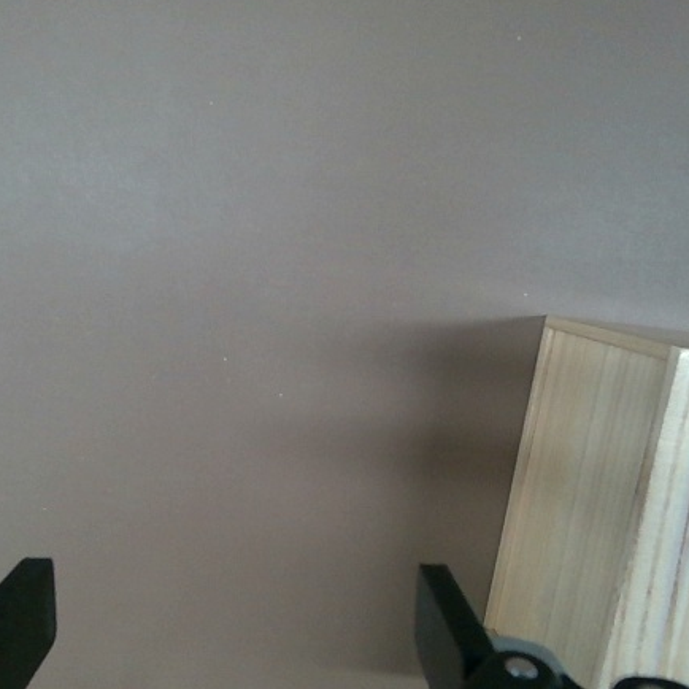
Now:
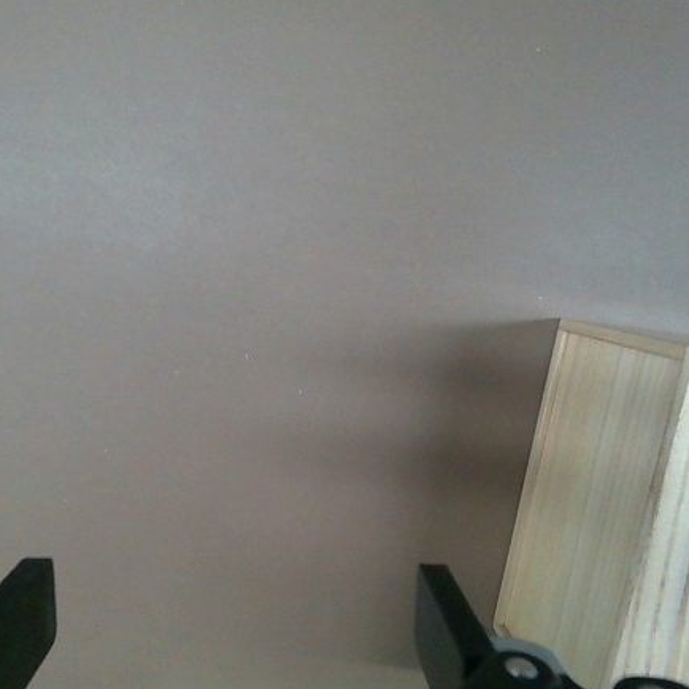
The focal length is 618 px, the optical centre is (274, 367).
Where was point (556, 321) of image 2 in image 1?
[542, 318]
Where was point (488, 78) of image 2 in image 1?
[468, 68]
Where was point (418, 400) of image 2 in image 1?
[402, 401]
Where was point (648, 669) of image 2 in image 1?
[641, 673]
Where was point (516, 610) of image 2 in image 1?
[505, 615]
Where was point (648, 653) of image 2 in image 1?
[635, 662]
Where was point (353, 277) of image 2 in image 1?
[332, 275]
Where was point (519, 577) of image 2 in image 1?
[509, 580]
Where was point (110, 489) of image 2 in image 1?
[89, 497]
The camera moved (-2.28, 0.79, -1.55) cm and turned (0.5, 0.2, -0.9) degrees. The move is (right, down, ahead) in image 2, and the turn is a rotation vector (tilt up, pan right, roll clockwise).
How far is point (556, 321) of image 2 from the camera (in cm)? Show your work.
Same point in image 1: (542, 318)
Lens distortion: small
Without the rotation = (542, 318) rotated by (-0.5, -0.2, 0.9) degrees = (540, 328)
Disparity in x = 540 - 556 = -16 px
Pixels from centre = 540 - 274 = 266 px
Depth = (focal length · move right - pixels from centre · move ahead) / disparity = (618 · (-2.28) - 266 · (-1.55)) / (-16) = (-1409.04 - (-412.3)) / (-16) = -996.74 / (-16) = 62.3 cm
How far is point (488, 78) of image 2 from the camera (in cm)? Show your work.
Same point in image 1: (468, 68)
Lens distortion: small
Without the rotation = (468, 68) rotated by (-0.5, -0.2, 0.9) degrees = (469, 78)
Disparity in x = 469 - 488 = -19 px
Pixels from centre = 469 - 274 = 195 px
Depth = (focal length · move right - pixels from centre · move ahead) / disparity = (618 · (-2.28) - 195 · (-1.55)) / (-19) = (-1409.04 - (-302.25)) / (-19) = -1106.79 / (-19) = 58.3 cm
